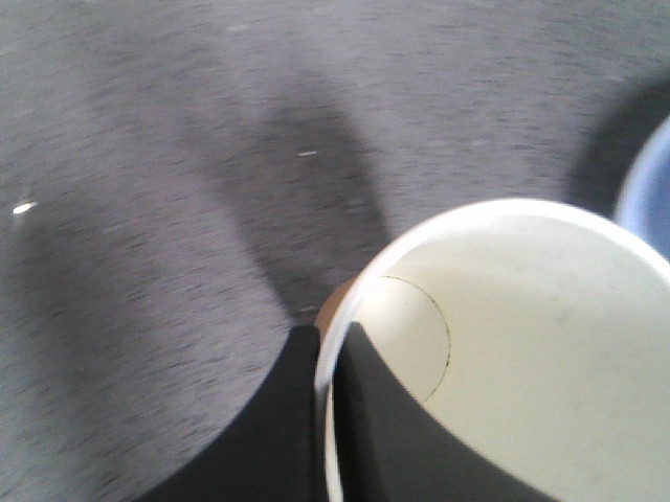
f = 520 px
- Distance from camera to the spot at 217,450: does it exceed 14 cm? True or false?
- false
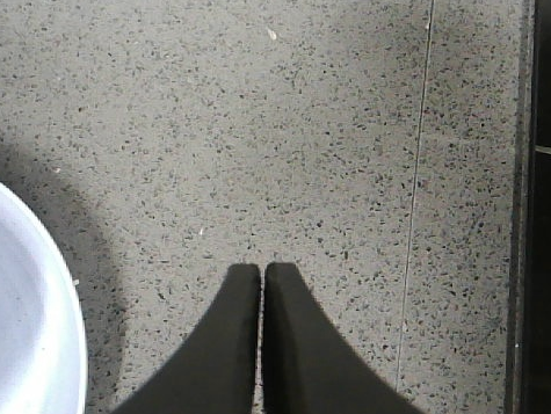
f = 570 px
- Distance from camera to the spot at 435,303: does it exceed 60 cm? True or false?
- false
